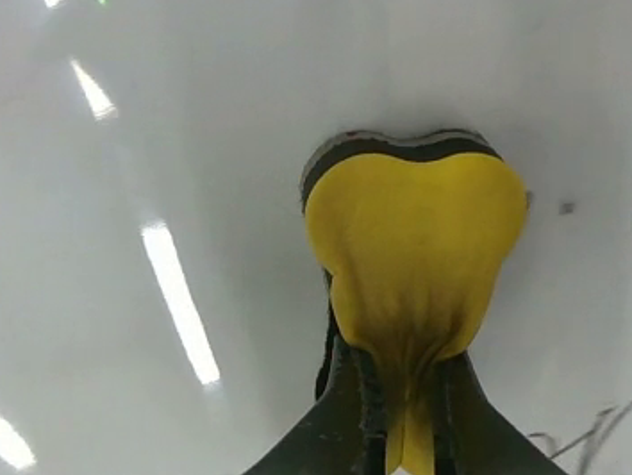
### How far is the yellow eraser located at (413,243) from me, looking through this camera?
Around 12 centimetres.

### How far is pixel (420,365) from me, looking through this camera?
Around 12 centimetres.

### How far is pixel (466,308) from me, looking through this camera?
Around 12 centimetres.

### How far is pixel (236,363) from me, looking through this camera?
Around 16 centimetres.

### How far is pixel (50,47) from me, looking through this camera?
Around 13 centimetres.

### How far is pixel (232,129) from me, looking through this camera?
Around 14 centimetres.

